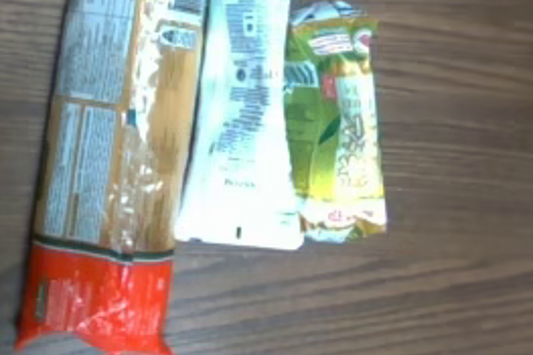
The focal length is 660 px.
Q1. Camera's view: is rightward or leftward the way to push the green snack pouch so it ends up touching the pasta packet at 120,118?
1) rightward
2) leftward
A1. 2

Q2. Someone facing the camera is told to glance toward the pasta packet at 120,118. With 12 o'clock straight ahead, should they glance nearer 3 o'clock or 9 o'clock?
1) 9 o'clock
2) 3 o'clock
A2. 2

